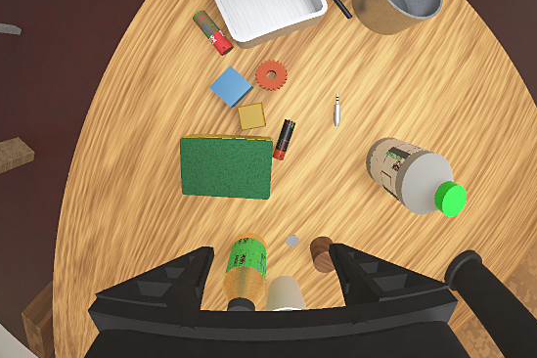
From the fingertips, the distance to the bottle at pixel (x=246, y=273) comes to 8 inches.
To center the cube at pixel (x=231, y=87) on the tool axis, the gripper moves 2 inches left and 3 inches up.
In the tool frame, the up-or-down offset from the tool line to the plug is 2 inches up.
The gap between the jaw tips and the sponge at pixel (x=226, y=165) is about 8 inches.
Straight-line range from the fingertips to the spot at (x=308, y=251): 12 inches.
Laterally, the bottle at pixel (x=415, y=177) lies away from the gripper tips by 5 inches right.
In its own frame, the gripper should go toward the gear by 0 inches left and 4 inches up.
